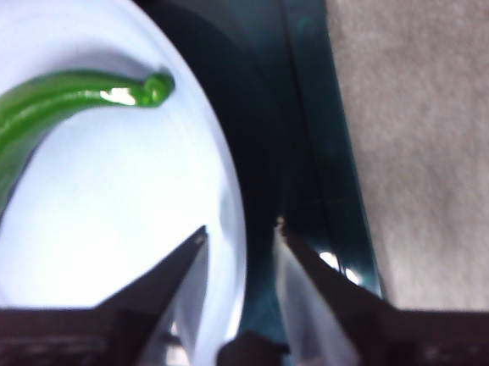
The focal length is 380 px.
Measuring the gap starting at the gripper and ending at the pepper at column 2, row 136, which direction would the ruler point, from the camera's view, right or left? Left.
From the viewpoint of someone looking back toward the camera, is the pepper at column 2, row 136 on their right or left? Right.
